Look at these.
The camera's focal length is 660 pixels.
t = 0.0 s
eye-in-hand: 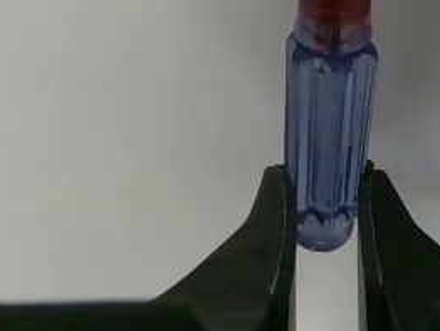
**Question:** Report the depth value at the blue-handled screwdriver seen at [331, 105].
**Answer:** 4.8 inches

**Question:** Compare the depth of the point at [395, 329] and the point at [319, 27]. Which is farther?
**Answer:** the point at [319, 27]

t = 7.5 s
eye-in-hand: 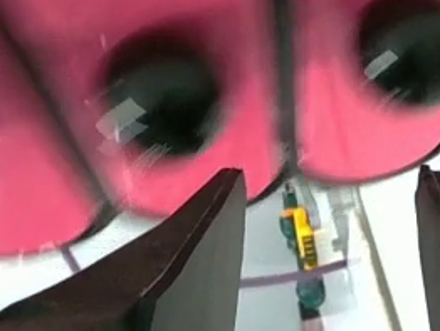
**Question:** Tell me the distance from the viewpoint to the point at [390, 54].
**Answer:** 5.7 inches

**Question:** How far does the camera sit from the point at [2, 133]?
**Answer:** 6.9 inches

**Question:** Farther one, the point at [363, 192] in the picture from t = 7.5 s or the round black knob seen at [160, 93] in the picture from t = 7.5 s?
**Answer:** the point at [363, 192] in the picture from t = 7.5 s

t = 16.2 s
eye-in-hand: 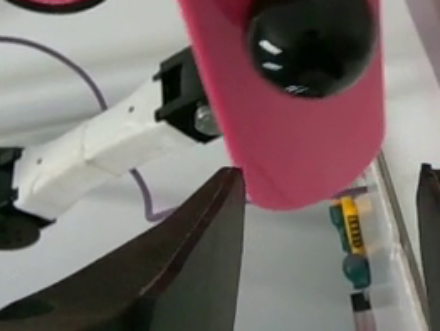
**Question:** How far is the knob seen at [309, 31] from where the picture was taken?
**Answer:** 5.4 inches

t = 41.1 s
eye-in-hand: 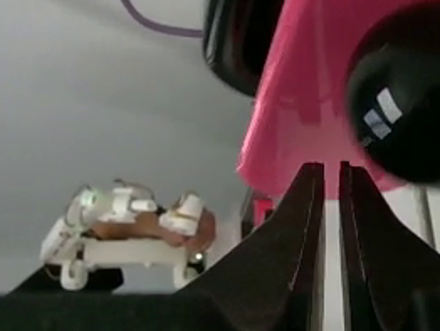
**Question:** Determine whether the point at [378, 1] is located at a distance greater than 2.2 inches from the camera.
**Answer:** yes

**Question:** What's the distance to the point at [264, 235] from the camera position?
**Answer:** 4.2 inches

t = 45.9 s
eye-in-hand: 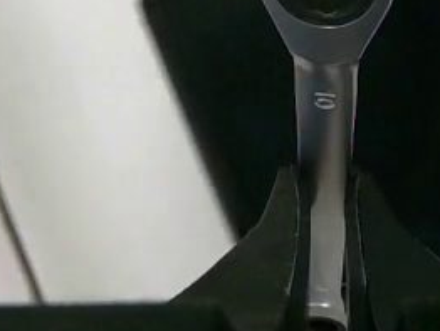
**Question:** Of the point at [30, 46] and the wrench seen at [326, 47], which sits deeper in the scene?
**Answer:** the point at [30, 46]

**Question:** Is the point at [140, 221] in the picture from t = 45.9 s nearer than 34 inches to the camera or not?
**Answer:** yes

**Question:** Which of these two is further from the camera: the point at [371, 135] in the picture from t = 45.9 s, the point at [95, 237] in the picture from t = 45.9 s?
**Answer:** the point at [95, 237] in the picture from t = 45.9 s

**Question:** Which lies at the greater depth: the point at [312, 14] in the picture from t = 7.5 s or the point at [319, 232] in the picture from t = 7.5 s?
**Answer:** the point at [319, 232] in the picture from t = 7.5 s

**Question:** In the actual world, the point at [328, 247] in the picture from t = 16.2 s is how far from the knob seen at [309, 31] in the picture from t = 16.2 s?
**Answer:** 54.7 inches

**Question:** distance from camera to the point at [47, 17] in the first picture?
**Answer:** 7.0 inches

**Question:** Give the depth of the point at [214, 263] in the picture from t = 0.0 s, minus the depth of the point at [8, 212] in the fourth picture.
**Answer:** -82.9 inches

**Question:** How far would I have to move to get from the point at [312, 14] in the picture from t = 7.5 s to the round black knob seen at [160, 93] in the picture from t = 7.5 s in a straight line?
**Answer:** 1.6 inches

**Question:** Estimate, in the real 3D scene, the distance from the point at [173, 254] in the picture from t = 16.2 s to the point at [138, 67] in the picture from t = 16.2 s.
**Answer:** 39.1 inches

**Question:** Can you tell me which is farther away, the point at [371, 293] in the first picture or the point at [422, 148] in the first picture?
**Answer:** the point at [422, 148] in the first picture

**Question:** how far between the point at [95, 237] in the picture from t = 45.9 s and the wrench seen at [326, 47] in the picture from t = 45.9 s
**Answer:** 16.2 inches

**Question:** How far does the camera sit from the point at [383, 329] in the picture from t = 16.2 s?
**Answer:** 31.8 inches

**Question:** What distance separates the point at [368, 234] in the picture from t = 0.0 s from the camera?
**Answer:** 4.1 inches

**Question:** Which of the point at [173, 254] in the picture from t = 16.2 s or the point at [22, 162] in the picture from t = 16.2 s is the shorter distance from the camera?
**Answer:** the point at [173, 254] in the picture from t = 16.2 s

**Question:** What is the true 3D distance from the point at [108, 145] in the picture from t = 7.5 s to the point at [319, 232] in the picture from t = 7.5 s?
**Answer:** 25.7 inches

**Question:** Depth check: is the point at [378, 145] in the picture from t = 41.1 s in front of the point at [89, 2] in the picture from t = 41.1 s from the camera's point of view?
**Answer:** yes

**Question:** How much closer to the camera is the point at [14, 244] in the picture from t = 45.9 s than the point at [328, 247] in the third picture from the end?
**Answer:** 37.7 inches

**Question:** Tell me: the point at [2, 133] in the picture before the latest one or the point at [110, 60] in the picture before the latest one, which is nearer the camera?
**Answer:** the point at [110, 60] in the picture before the latest one

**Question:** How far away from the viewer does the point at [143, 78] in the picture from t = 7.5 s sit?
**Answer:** 5.7 inches

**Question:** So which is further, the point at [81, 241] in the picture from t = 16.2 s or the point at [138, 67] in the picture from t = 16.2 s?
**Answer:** the point at [81, 241] in the picture from t = 16.2 s

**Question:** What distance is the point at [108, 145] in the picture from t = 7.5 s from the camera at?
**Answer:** 7.5 inches

